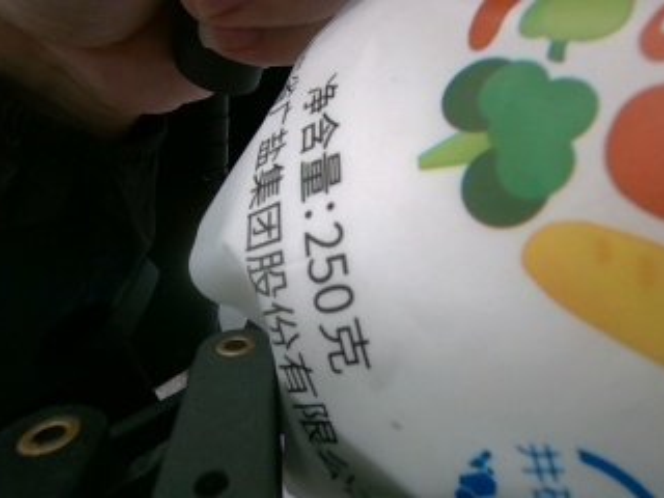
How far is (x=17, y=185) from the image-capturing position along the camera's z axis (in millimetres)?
167

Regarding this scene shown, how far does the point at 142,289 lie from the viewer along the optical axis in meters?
0.29

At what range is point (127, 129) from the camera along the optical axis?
18.6 centimetres

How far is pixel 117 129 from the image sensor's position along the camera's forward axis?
181mm

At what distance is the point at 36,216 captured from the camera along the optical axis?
0.18 m

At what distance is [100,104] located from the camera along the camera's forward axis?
168 millimetres

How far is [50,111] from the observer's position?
0.540 feet

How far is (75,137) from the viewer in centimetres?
17.3

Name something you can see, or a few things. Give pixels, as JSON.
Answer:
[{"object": "bag", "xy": [546, 270]}]
